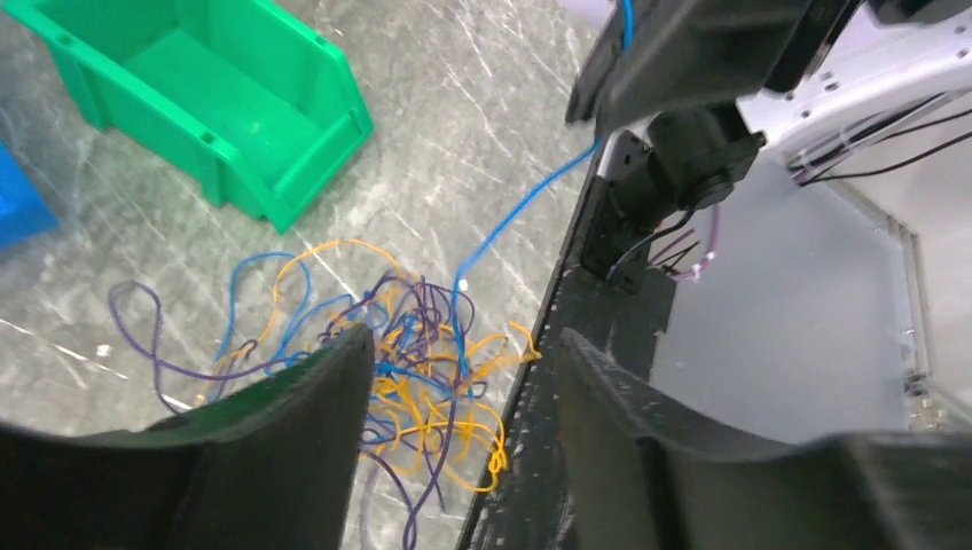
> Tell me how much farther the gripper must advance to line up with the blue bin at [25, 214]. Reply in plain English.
10.8 centimetres in the pointing direction.
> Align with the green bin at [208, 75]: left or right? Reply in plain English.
I'd say left.
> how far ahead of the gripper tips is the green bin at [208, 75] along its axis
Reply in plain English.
Around 28.1 centimetres to go.
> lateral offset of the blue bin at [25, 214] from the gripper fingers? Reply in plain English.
24.0 centimetres left, approximately.
